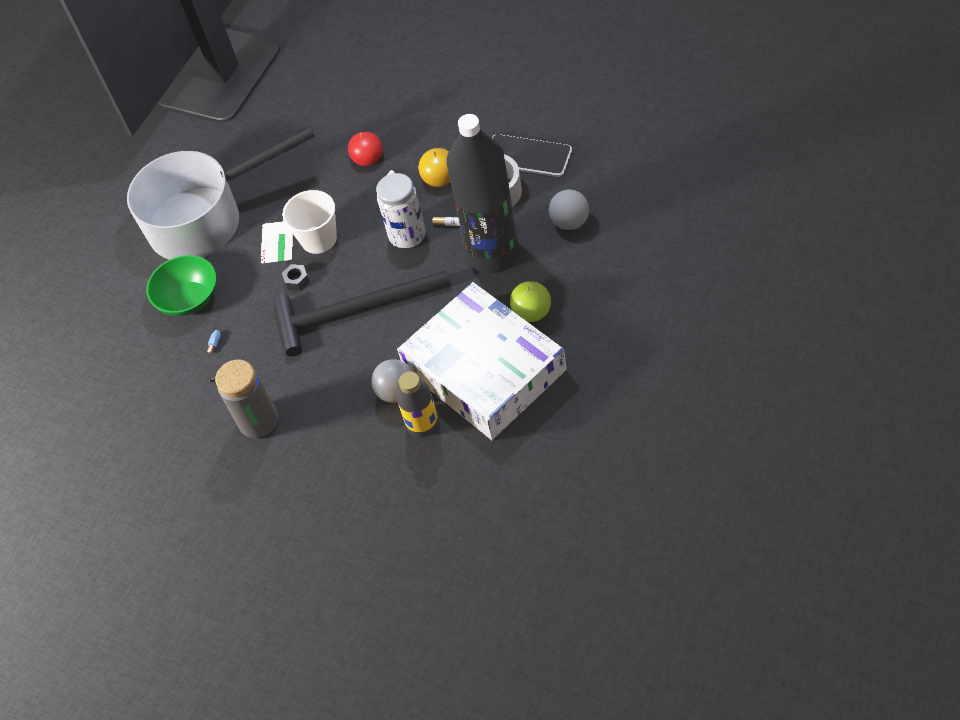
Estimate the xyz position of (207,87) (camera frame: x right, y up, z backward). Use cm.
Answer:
(-51.4, 51.4, -241.0)

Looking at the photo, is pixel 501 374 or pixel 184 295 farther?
pixel 184 295

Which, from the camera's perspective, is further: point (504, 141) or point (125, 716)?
point (504, 141)

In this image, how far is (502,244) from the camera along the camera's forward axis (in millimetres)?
2044

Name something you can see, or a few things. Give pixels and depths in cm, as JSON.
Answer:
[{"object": "pot", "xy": [190, 194], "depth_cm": 227.3}, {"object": "card", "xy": [276, 242], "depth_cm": 219.1}]

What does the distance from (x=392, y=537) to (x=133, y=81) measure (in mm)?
936

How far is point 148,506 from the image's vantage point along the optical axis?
1938mm

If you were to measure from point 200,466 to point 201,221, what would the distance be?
42.8 cm

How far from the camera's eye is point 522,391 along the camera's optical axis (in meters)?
1.907

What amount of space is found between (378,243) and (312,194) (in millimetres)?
137

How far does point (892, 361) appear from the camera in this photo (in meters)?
1.914

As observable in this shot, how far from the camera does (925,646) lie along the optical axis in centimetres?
167.5

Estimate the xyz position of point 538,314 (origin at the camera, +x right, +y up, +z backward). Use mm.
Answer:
(92, 71, -1999)

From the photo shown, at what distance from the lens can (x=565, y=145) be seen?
2220 millimetres

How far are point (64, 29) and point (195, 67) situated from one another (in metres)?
0.333

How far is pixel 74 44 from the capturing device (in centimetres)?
253.9

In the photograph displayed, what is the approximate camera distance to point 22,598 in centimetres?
187.9

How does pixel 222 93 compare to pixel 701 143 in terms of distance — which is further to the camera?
pixel 222 93
